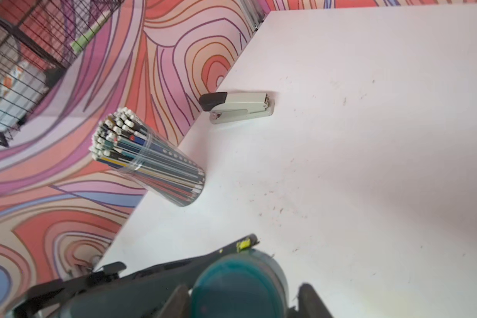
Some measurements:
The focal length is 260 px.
Under the convention that brightness falls off with distance from the lens in a depth image, which object shows up more dimly, the grey stapler located at (x=237, y=106) or the teal lid located at (x=237, y=315)?
the grey stapler
If the true camera distance of the grey stapler located at (x=237, y=106) were mistakenly recorded as the distance of the teal lid located at (x=237, y=315), would the recorded value for the teal lid located at (x=237, y=315) be too low or too high?
too high
